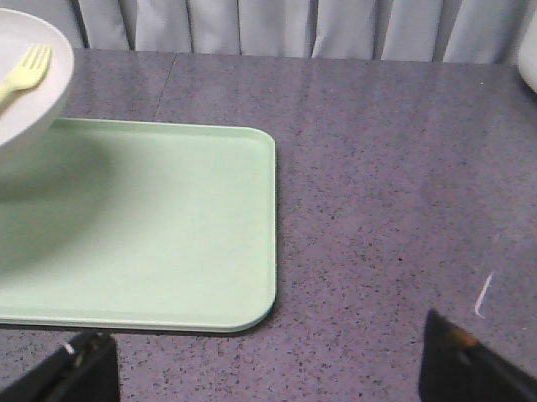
[INFO] Euclidean distance to the fork from fingertips: 380 millimetres.
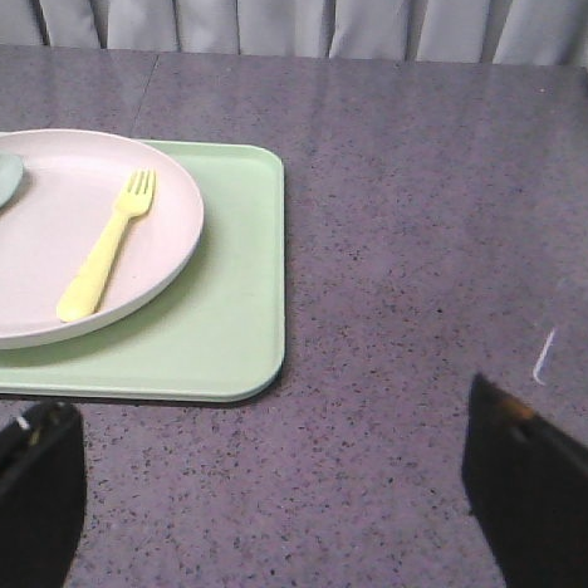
[INFO] Euclidean distance to the fork from fingertips: 286 millimetres.
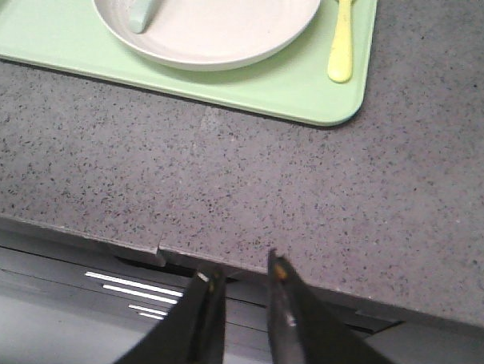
[INFO] Euclidean distance to the plate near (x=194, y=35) from fingertips: 325 millimetres.
